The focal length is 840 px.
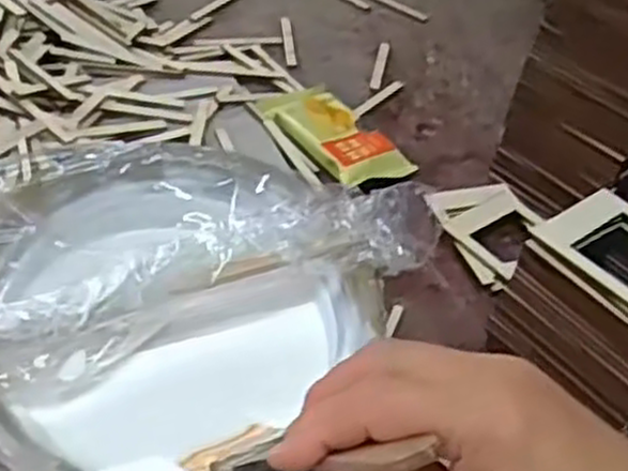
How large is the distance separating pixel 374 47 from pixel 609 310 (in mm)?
419

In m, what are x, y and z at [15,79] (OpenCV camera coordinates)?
(-0.207, -0.108, 0.583)

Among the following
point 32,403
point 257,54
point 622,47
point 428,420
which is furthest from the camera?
point 257,54

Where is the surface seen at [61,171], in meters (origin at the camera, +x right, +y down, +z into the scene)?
(-0.126, -0.032, 0.420)

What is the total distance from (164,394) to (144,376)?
12 millimetres

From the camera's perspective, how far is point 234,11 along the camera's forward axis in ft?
2.537

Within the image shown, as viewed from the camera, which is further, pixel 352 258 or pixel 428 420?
pixel 352 258

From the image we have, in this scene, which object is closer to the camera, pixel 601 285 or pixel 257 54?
pixel 601 285

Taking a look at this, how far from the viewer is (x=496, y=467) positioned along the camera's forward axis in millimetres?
258

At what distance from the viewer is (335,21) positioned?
0.797 m

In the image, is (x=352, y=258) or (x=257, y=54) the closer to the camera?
(x=352, y=258)

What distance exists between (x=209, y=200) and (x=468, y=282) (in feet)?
0.661

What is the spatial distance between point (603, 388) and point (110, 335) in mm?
253

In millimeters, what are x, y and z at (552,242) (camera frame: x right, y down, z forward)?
(125, 4, 440)

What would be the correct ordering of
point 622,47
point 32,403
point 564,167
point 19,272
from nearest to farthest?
point 32,403
point 19,272
point 622,47
point 564,167

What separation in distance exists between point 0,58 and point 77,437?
13.16 inches

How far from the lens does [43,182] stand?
41.6 centimetres

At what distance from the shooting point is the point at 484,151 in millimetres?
675

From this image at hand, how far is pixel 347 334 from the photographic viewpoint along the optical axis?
0.409 m

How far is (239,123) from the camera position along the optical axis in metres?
0.625

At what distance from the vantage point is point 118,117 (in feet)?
1.991

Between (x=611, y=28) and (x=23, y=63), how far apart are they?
402 millimetres

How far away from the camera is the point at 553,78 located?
0.580 meters
